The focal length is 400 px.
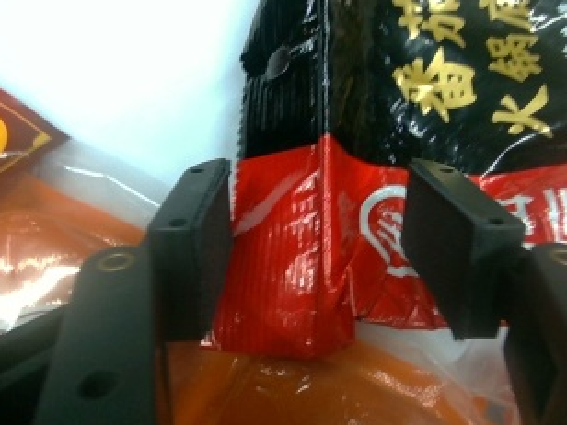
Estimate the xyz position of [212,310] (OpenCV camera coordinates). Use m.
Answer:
(-0.014, 0.020, 0.083)

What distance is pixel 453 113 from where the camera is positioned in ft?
0.393

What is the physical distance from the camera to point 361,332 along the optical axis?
11.2 centimetres

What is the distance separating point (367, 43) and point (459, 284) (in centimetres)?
8.0

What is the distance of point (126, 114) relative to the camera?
13.2 cm

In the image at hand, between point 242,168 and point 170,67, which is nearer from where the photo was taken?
point 242,168

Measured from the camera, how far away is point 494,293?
0.075 meters

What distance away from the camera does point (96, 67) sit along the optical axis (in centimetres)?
13.6

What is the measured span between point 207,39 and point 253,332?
10.3cm

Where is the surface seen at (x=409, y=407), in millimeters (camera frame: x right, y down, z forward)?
(31, 47, 96)

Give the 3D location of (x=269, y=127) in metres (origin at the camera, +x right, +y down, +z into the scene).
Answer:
(-0.003, -0.022, 0.103)

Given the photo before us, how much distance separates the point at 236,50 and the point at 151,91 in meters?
0.033

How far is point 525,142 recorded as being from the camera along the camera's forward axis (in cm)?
11.5

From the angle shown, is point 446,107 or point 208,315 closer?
point 208,315

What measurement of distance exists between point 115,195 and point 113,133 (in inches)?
0.84

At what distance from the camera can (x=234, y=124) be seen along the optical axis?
0.437ft

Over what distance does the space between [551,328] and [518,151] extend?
71 millimetres

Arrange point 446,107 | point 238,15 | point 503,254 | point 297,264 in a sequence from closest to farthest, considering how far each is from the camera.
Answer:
point 503,254 < point 297,264 < point 446,107 < point 238,15

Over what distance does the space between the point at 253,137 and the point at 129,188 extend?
1.88 inches

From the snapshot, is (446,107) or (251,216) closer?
(251,216)

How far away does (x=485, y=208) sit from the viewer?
0.076 m

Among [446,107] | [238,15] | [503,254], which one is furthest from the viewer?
[238,15]

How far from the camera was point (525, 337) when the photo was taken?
0.222ft
